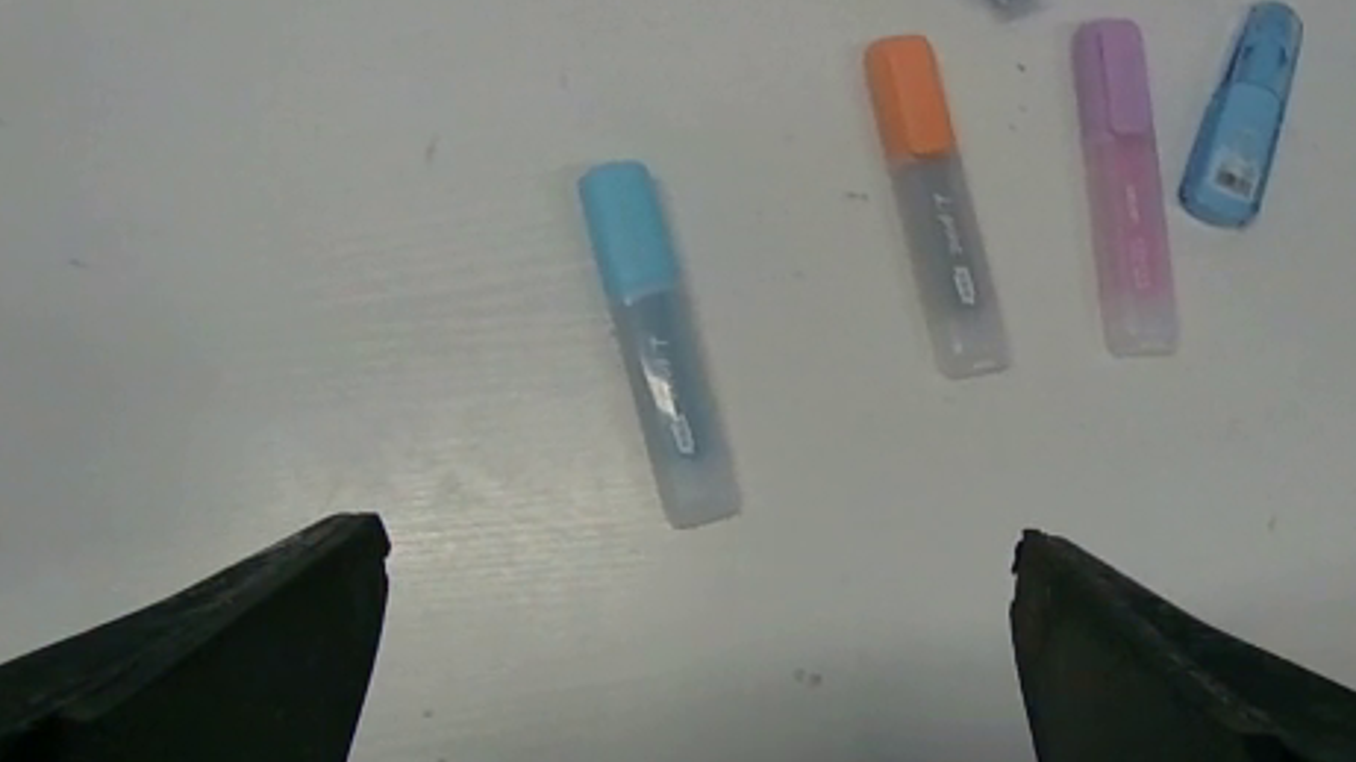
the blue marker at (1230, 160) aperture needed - 1 inch
